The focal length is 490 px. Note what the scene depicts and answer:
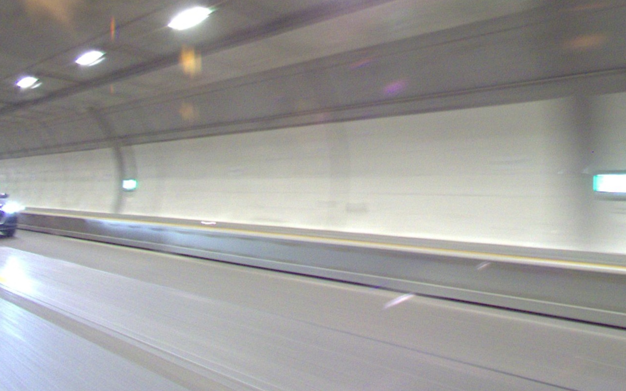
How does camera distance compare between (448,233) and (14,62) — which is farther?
(14,62)

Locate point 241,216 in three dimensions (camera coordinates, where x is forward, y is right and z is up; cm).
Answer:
(1668, -233, -68)

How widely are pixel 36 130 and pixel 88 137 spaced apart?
18.4 feet

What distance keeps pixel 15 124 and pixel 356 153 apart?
22884 millimetres

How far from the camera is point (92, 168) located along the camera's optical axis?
2532cm

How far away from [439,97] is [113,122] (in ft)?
51.9

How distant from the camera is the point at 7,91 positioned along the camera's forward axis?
2070 cm

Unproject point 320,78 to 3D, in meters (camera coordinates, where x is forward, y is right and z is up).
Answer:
(13.03, 0.23, 3.05)

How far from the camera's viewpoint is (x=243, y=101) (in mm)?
15655

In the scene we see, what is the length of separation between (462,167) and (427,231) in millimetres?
1676

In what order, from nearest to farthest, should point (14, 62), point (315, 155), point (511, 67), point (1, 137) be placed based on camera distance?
point (511, 67), point (315, 155), point (14, 62), point (1, 137)

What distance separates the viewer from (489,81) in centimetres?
1000

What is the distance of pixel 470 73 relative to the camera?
10.2 meters

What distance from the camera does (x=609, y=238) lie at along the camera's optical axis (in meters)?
8.66

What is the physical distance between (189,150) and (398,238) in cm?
1024

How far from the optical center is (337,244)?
11161mm

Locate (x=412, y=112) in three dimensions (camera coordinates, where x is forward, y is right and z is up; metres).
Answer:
(11.61, 2.44, 1.94)

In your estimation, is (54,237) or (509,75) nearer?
(509,75)

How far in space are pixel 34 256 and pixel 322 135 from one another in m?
7.35

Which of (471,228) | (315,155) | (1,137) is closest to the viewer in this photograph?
(471,228)

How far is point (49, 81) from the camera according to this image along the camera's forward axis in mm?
17854

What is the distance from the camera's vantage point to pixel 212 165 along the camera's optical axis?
18.1 meters
